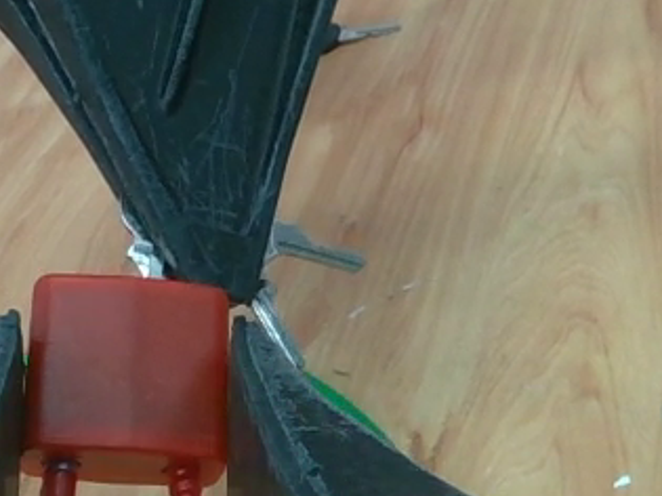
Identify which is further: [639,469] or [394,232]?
[394,232]

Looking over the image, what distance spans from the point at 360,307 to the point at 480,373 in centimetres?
5.5

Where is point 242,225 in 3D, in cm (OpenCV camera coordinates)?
(-1.6, -0.4, 16.0)

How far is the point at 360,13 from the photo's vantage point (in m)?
0.490

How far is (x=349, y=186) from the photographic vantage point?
0.399m

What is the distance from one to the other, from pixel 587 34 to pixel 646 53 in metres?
0.029

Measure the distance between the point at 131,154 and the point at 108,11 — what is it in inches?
1.04

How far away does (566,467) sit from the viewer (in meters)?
0.282

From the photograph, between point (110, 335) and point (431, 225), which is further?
point (431, 225)

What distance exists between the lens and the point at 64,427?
13.2 centimetres

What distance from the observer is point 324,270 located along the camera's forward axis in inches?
14.55

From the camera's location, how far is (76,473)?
13.5 centimetres

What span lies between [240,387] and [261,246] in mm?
50

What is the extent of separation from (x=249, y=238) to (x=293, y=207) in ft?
0.796

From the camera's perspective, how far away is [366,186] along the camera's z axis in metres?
0.396

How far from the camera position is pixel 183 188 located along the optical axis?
0.157 metres

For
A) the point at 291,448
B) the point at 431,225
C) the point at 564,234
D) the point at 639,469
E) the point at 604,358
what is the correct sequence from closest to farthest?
the point at 291,448
the point at 639,469
the point at 604,358
the point at 564,234
the point at 431,225

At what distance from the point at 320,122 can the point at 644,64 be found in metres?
0.136

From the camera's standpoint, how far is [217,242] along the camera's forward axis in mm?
158

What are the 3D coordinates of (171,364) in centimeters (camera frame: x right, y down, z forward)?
(-2.5, 1.9, 14.3)

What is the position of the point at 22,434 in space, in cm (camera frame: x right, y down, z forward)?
(-3.4, 2.1, 9.6)

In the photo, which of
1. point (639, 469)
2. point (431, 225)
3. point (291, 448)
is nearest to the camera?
point (291, 448)

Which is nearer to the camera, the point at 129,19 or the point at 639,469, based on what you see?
the point at 129,19
